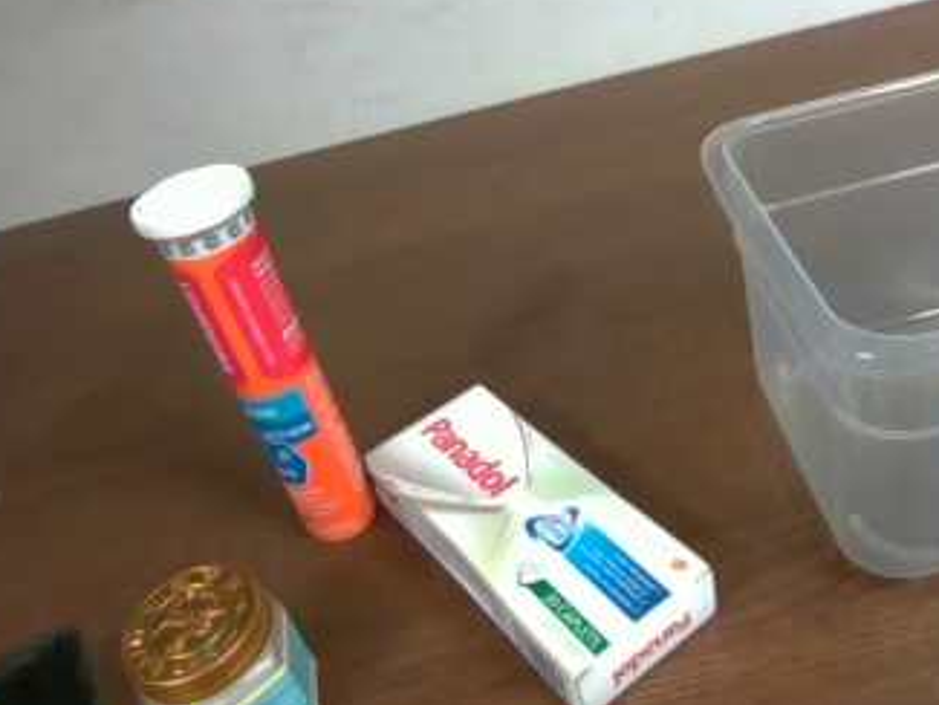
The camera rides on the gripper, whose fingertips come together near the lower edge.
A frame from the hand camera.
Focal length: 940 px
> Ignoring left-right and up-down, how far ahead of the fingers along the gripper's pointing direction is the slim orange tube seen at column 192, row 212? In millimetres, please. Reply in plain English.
Looking down the gripper's axis, the fingertips are behind the slim orange tube seen at column 192, row 212 by 175 millimetres.
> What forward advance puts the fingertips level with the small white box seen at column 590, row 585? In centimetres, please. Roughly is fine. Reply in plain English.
The forward offset of the small white box seen at column 590, row 585 from the gripper's fingertips along the approach axis is 14 centimetres.
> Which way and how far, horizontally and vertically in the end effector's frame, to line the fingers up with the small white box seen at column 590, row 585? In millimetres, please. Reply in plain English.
To line the gripper up with the small white box seen at column 590, row 585 in its own frame, it should move 8 millimetres right and 107 millimetres down.
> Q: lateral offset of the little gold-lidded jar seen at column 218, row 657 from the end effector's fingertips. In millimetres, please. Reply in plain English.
I need to move sideways to line up with the little gold-lidded jar seen at column 218, row 657, and the move is 89 millimetres left.
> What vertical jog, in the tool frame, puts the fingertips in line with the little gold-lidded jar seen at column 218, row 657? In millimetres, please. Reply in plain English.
The gripper's vertical error to the little gold-lidded jar seen at column 218, row 657, expressed in its own frame, is 108 millimetres down.
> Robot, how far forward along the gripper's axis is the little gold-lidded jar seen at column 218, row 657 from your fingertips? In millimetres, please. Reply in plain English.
The forward offset of the little gold-lidded jar seen at column 218, row 657 from the gripper's fingertips along the approach axis is 111 millimetres.
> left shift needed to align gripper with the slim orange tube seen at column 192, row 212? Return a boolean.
true
